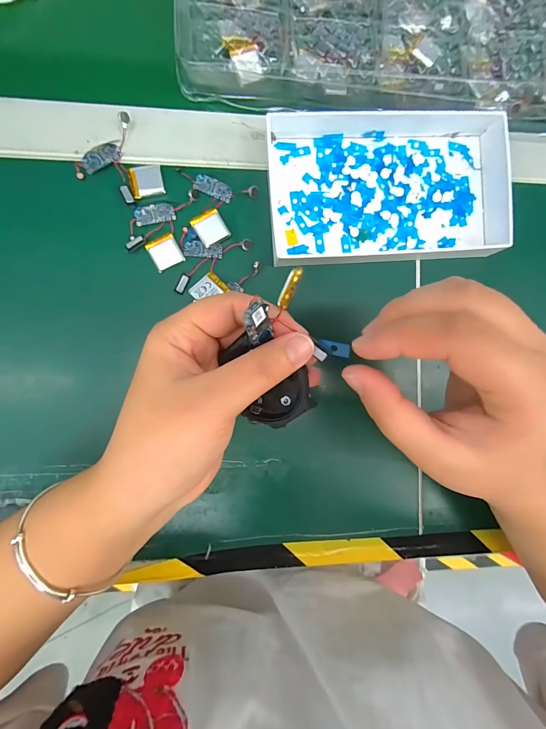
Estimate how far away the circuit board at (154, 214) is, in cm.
24.3
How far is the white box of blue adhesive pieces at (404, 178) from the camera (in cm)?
24.5
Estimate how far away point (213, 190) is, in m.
0.245
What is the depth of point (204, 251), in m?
0.244
